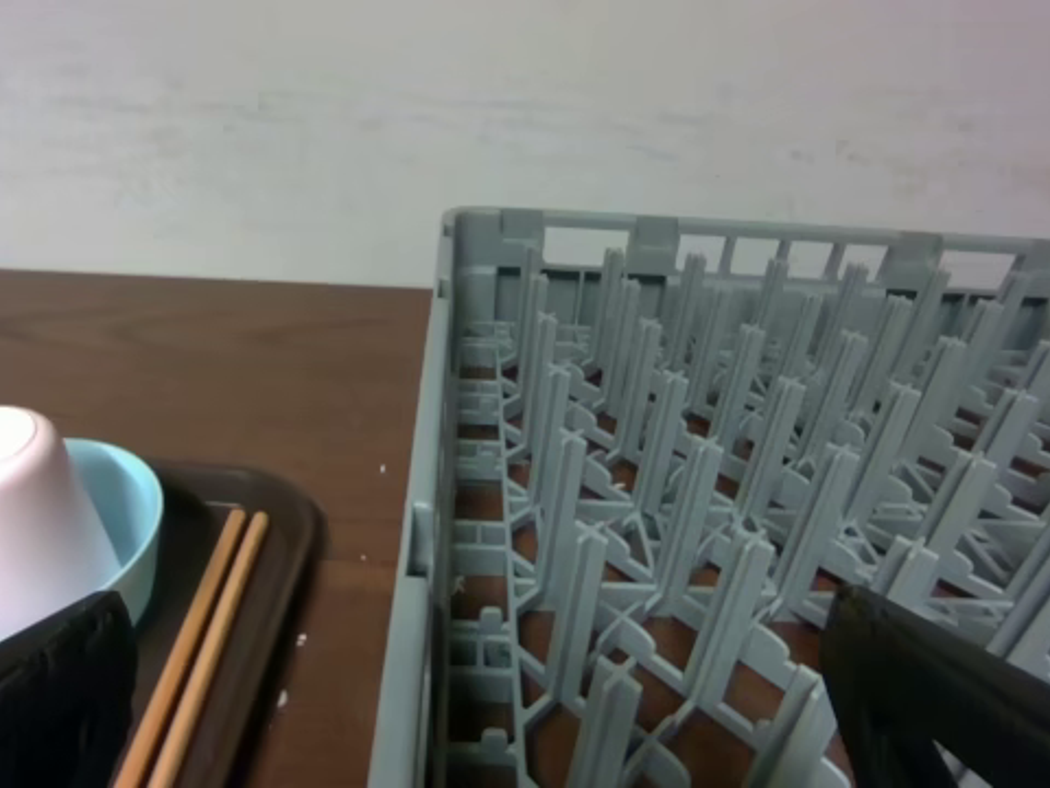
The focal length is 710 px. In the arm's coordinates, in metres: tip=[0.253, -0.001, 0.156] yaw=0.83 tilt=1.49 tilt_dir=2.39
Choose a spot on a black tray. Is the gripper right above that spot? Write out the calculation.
Black tray: pixel (208, 491)
Spot straight below the gripper: below the image
Offset right in the image ≈ -0.127 m
Offset up in the image ≈ 0.228 m
Image right, in the arm's axes = (cos(yaw), sin(yaw)) = (cos(0.83), sin(0.83)) = (0.675, 0.738)
Image up, in the arm's axes = (-sin(yaw), cos(yaw)) = (-0.738, 0.675)
Move = offset right × image right + offset up × image up = -0.127 × (0.675, 0.738) + 0.228 × (-0.738, 0.675) = (-0.254, 0.060) m
Target = tip + move = (0.253, -0.001) + (-0.254, 0.060) = (-0.001, 0.059) m
Distance to move = √((-0.254)² + 0.060²) = 0.261 m
Lined up (within 0.02 m)? 0.261 ≥ 0.02, so no
